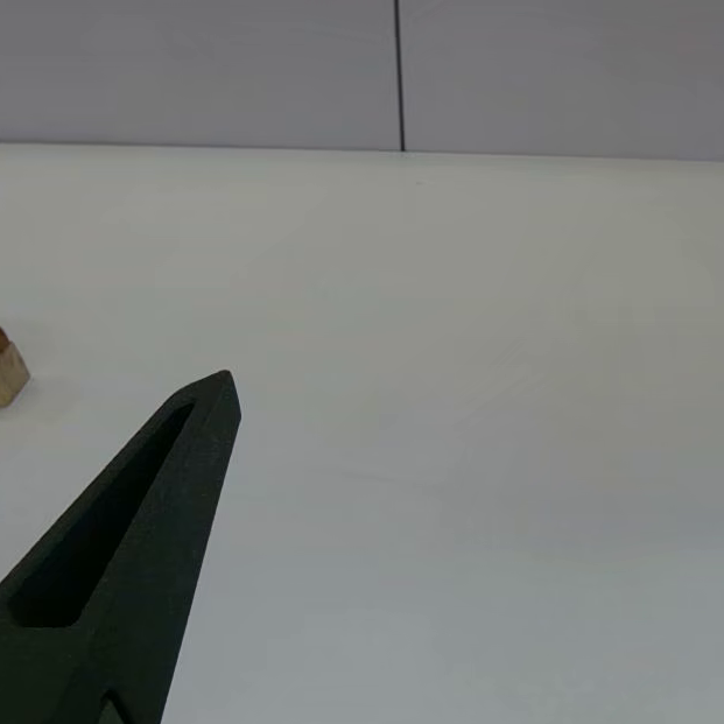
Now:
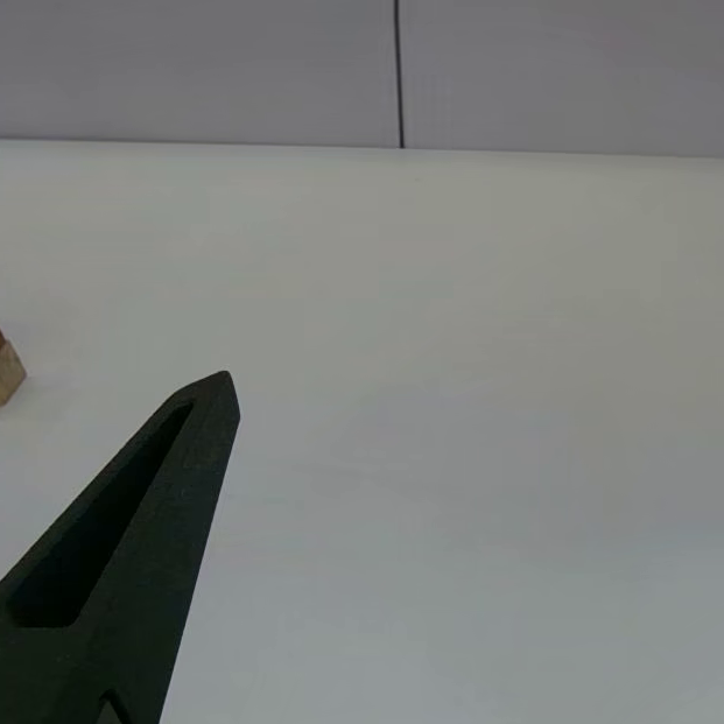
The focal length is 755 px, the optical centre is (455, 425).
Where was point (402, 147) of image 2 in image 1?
[404, 151]
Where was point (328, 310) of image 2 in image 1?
[329, 312]
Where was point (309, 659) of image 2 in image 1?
[311, 658]
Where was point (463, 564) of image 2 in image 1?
[463, 564]
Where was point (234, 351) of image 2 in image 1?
[238, 352]
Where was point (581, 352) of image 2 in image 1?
[580, 354]
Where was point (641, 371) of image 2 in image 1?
[641, 372]
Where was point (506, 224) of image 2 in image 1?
[506, 227]
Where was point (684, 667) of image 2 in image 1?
[683, 666]
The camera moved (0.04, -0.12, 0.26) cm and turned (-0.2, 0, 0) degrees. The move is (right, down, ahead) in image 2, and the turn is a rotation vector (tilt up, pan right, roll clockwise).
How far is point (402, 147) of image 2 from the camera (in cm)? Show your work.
In image 1: (404, 151)
Lens distortion: small
Without the rotation = (404, 151) rotated by (0.2, 0, 0) degrees = (404, 148)
Shift in x = 404 - 402 = 2 px, too small to triangulate
Depth by eye ≈ 68.6 cm
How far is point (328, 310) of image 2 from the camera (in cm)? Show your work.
In image 1: (329, 312)
Lens distortion: small
Without the rotation = (329, 312) rotated by (0.2, 0, 0) degrees = (329, 309)
Shift in x = 329 - 328 = 1 px, too small to triangulate
Depth by eye ≈ 50.3 cm
